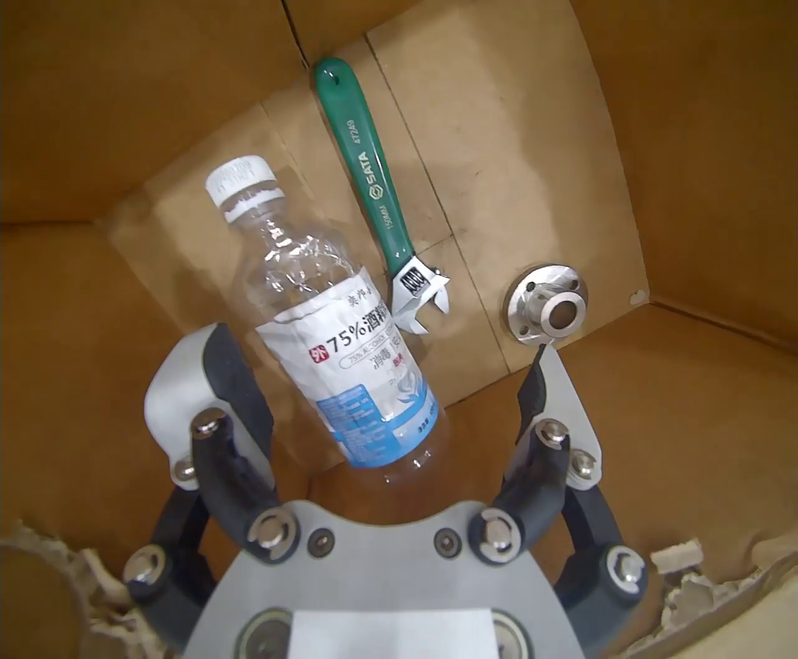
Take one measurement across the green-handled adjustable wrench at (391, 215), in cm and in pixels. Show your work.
Actual size ≈ 13.2 cm
Endpoints: (339, 59), (422, 304)
Apparent size = √((422 - 339)² + (304 - 59)²) = 259 px
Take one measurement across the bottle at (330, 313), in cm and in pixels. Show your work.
Actual size ≈ 5.5 cm
Endpoints: (274, 355), (372, 283)
Apparent size = √((372 - 274)² + (355 - 283)²) = 122 px
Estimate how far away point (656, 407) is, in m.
0.143
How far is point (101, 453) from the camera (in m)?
0.105
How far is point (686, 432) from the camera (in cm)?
12.6
